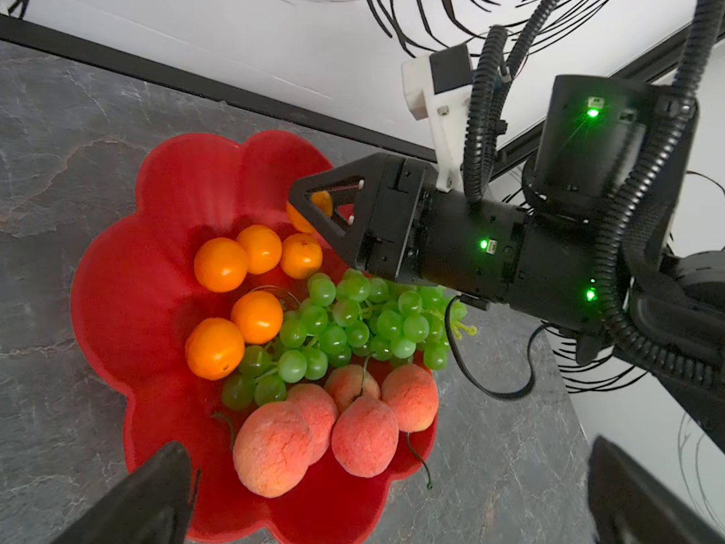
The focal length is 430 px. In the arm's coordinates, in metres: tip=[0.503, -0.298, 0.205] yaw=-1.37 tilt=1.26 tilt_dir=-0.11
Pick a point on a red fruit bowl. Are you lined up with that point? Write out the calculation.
Red fruit bowl: pixel (154, 197)
Spot straight below the gripper: (102, 527)
Error right in the picture ≈ -0.039 m (measured parallel to the ground, though from here the point appears right of the landing spot)
Error up in the picture ≈ 0.139 m
Picture right, in the arm's axes = (cos(yaw), sin(yaw)) = (cos(-1.37), sin(-1.37)) = (0.199, -0.980)
Picture up, in the arm's axes = (-sin(yaw), cos(yaw)) = (0.980, 0.199)
Move = error right × picture right + error up × picture up = -0.039 × (0.199, -0.980) + 0.139 × (0.980, 0.199) = (0.128, 0.066) m
Goal = tip + move = (0.503, -0.298) + (0.128, 0.066) = (0.631, -0.232) m
Distance to move = √(0.128² + 0.066²) = 0.144 m
Lined up (within 0.02 m)? 0.144 ≥ 0.02, so no
